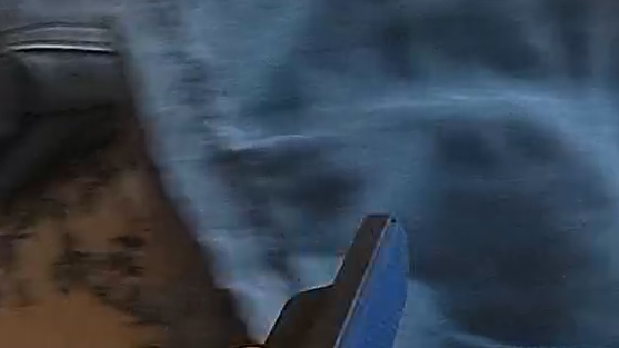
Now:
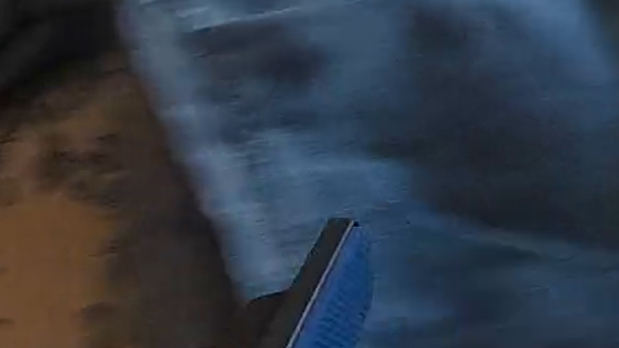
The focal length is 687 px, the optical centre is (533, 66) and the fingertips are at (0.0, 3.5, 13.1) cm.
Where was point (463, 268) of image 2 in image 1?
out of view
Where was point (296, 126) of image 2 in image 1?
[326, 251]
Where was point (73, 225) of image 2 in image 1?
[94, 329]
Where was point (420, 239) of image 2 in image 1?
out of view
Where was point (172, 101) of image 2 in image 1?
[202, 227]
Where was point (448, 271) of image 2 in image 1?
out of view
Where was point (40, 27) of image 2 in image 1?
[48, 124]
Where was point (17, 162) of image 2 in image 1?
[30, 262]
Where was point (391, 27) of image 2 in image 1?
[416, 146]
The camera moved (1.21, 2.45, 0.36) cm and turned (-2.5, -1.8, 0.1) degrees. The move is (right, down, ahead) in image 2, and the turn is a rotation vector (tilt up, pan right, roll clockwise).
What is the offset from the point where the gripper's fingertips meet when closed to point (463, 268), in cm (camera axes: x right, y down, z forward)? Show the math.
In image 1: out of view, so can't triangulate
Depth ~ 14.9 cm
Right of the camera = (x - centre x) * depth / focal length = (463 - 533) * 14.9 / 687 = -1.5 cm
Down from the camera = (y - centre y) * depth / focal length = (268 - 66) * 14.9 / 687 = 4.4 cm
Offset = (right, down, depth) - fingertips = (-1.5, 4.4, 14.9) - (0.0, 3.5, 13.1) = (-1.5, 0.9, 1.8) cm
Is that point where the fingertips would close? no
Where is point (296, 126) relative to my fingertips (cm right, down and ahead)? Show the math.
In image 1: (326, 251)
Lens distortion: too large to triangulate
Depth ~ 15.8 cm
Right of the camera ~ -5.7 cm
Down from the camera ~ 1.4 cm
Offset = (right, down, depth) - fingertips = (-5.7, 1.4, 15.8) - (0.0, 3.5, 13.1) = (-5.7, -2.1, 2.7) cm
Is that point where the fingertips would close? no
